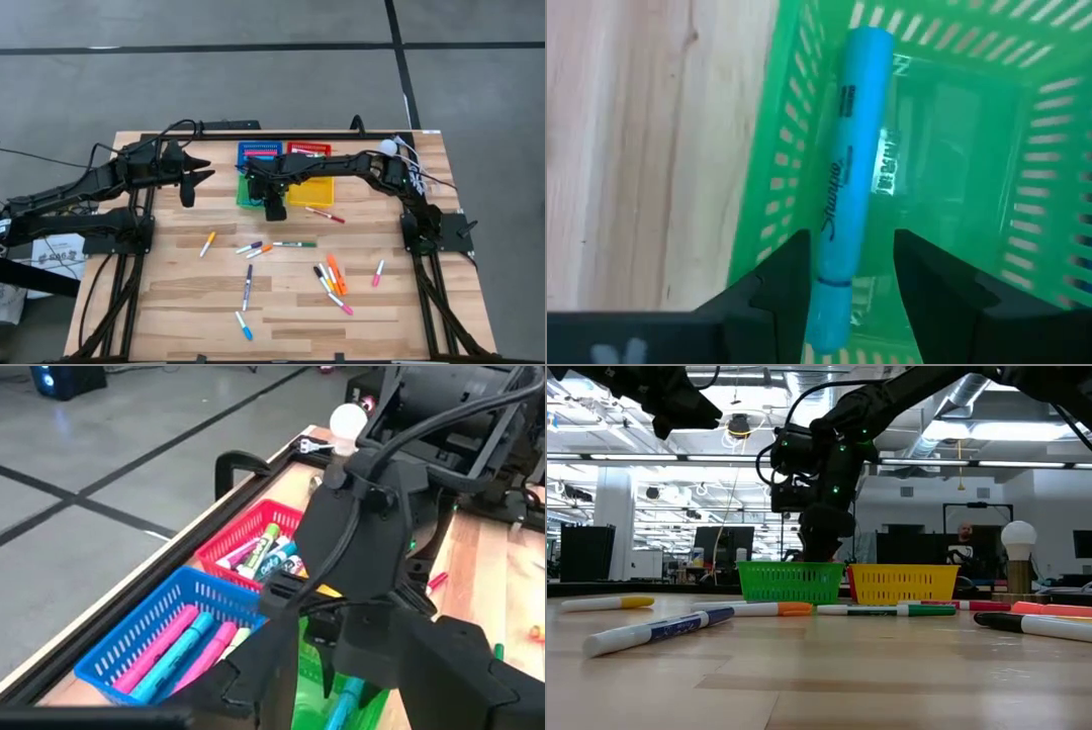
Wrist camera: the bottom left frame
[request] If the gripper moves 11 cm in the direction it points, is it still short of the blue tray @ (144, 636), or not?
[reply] Yes.
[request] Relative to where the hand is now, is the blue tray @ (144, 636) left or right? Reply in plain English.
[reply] The lateral correction needed for the blue tray @ (144, 636) is to the left.
